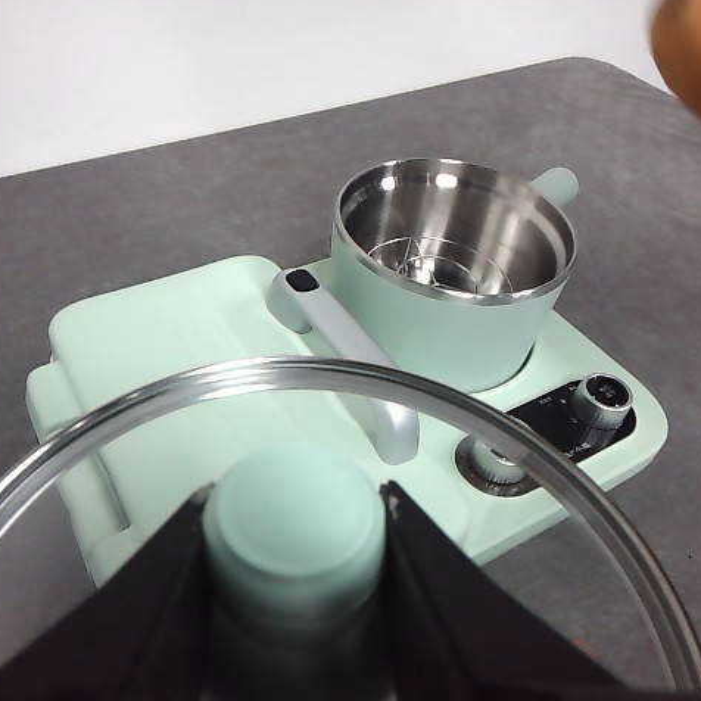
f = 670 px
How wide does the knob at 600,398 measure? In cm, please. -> 3.6 cm, roughly.
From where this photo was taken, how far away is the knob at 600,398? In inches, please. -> Roughly 16.8 in from the viewpoint.
